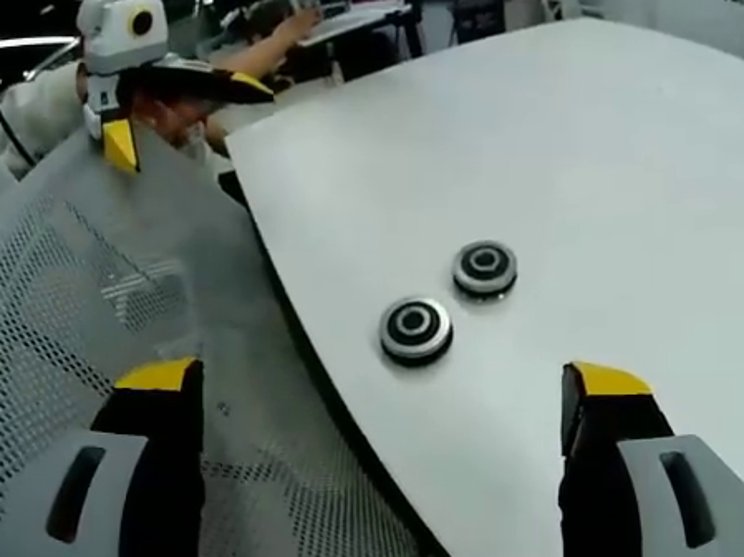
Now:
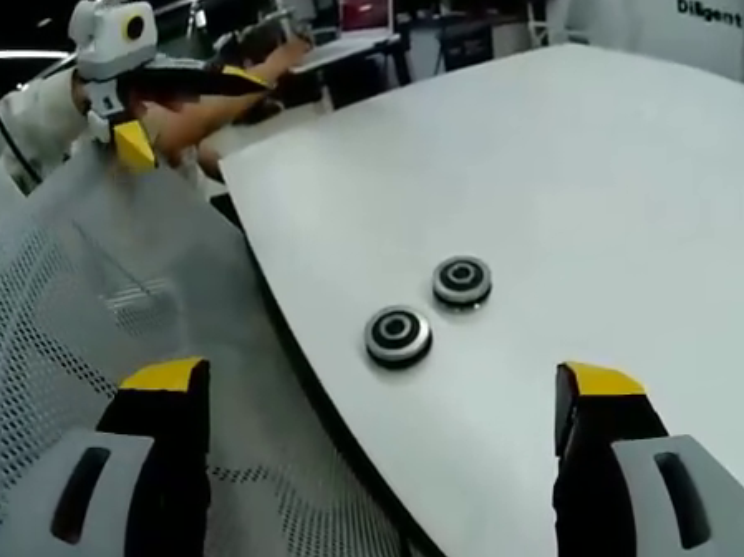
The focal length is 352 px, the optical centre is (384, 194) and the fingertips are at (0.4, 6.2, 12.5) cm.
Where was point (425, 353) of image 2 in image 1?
[446, 349]
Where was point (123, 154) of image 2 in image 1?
[109, 154]
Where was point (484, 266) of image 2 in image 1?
[509, 251]
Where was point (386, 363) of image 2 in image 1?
[404, 361]
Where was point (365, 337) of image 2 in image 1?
[380, 331]
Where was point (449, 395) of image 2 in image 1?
[471, 394]
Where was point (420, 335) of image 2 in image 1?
[439, 330]
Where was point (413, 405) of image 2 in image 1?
[431, 405]
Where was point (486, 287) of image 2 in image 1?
[511, 276]
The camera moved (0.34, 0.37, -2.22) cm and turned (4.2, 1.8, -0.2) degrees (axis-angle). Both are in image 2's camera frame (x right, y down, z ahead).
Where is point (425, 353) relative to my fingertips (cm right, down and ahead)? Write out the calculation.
Match in image 1: (446, 349)
Lens distortion: small
With the camera's turn undone = (446, 349) rotated by (-4.2, -1.8, 0.2) degrees = (436, 380)
Disparity in y = 380 - 353 = 27 px
Pixels from centre = 380 - 194 = 186 px
Depth = (focal length · move down - pixels from centre · move ahead) / disparity = (352 · 0.37 - 186 · (-2.22)) / 27 = (130.24 - (-412.92)) / 27 = 543.16 / 27 = 20.1 cm
Right of the camera ≈ 2.6 cm
Down from the camera ≈ 9.8 cm
Offset = (right, down, depth) - fingertips = (2.6, 9.8, 20.1) - (0.4, 6.2, 12.5) = (2.2, 3.6, 7.6) cm
Between the fingers? no
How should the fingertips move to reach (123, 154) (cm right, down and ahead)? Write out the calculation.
Match in image 1: (109, 154)
Lens distortion: too large to triangulate
Estimated depth ≈ 20.6 cm
Right of the camera ≈ -19.2 cm
Down from the camera ≈ -3.0 cm
Offset = (right, down, depth) - fingertips = (-19.2, -3.0, 20.6) - (0.4, 6.2, 12.5) = (-19.6, -9.2, 8.1) cm
Between the fingers? no
